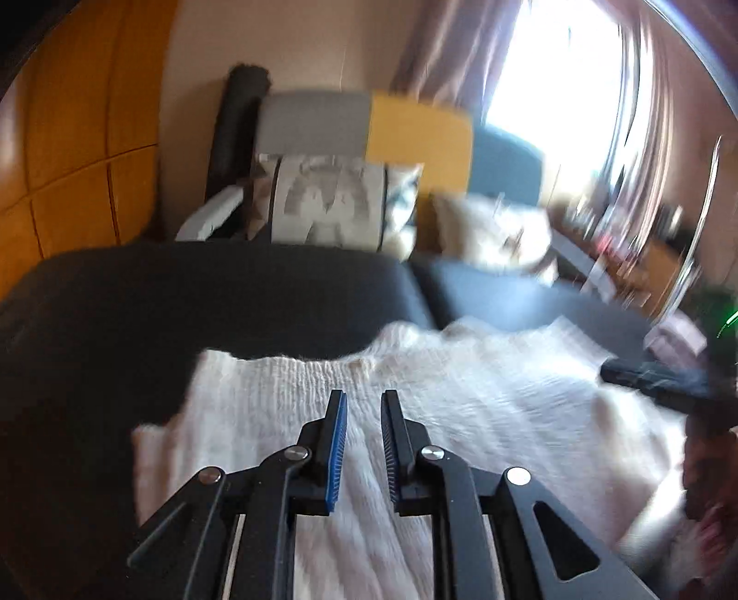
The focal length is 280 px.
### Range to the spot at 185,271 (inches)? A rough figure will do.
about 13 inches

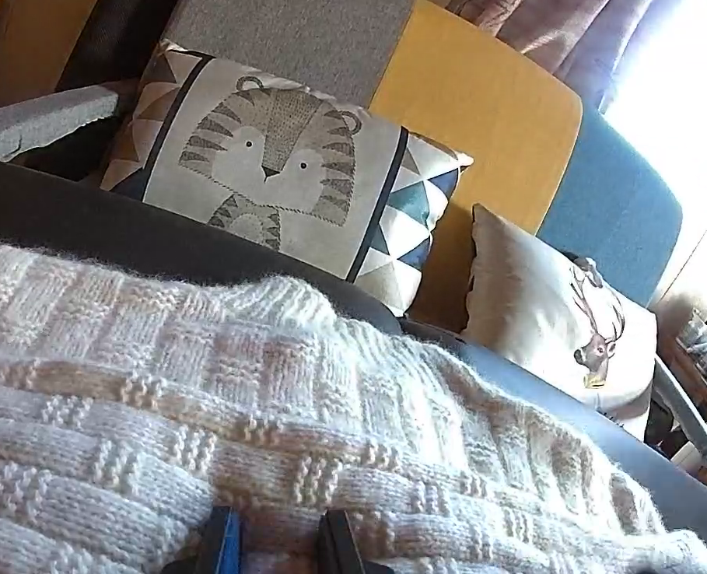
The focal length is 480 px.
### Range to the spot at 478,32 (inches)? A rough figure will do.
about 31 inches

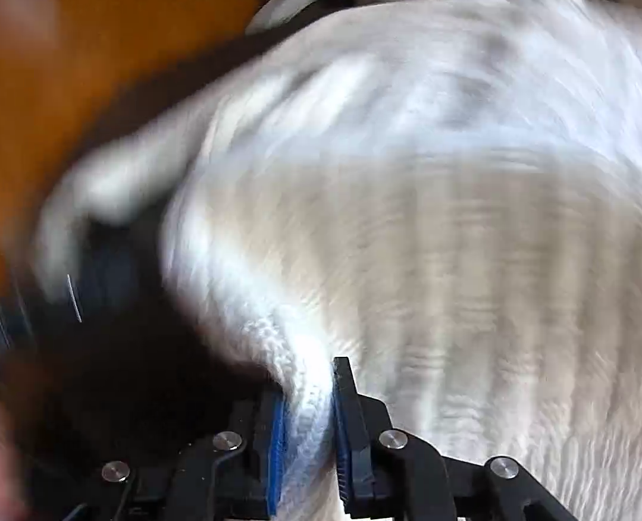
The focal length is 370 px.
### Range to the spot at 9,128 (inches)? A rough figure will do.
about 24 inches

